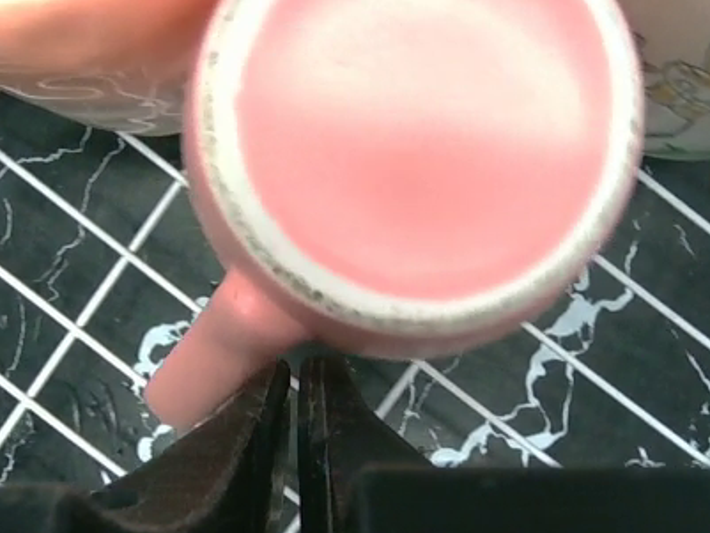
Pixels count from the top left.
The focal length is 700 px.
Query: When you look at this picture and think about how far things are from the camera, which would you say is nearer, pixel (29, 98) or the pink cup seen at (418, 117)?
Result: The pink cup seen at (418, 117).
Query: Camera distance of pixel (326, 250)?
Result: 3.6in.
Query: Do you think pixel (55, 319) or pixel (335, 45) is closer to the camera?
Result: Pixel (335, 45).
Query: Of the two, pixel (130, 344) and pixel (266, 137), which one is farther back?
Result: Pixel (130, 344).
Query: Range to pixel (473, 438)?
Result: 9.5in.
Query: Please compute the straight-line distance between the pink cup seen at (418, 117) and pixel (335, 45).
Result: 0.6in.
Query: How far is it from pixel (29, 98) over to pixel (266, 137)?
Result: 3.1in.
